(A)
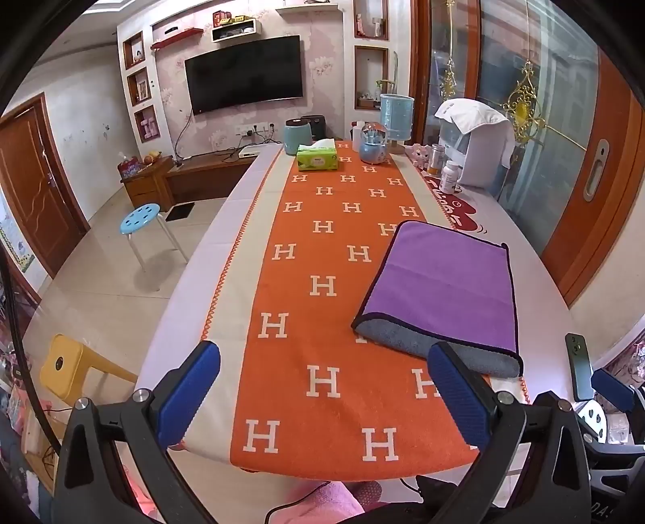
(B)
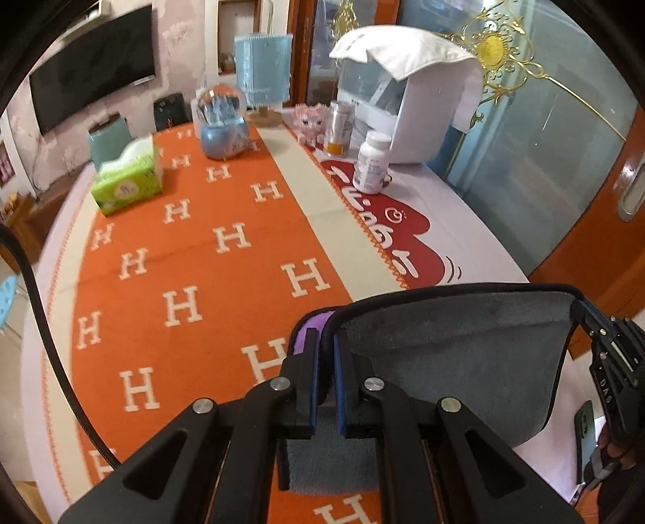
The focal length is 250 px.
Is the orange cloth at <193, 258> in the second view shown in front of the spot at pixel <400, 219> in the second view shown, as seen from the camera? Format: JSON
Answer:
{"result": true}
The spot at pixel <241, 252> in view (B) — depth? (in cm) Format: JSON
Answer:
{"result_cm": 30.1}
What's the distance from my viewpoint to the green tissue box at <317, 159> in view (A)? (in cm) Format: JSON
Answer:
{"result_cm": 75.4}
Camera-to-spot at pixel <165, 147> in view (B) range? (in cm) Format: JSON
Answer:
{"result_cm": 46.7}
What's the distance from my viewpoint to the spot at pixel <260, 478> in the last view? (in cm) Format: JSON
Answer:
{"result_cm": 4.1}
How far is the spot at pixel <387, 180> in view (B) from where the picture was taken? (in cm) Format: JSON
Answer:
{"result_cm": 43.7}
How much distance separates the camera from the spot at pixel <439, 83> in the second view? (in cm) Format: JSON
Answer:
{"result_cm": 30.6}
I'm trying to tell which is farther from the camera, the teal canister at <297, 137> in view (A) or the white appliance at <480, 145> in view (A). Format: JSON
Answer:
{"result": "teal canister"}
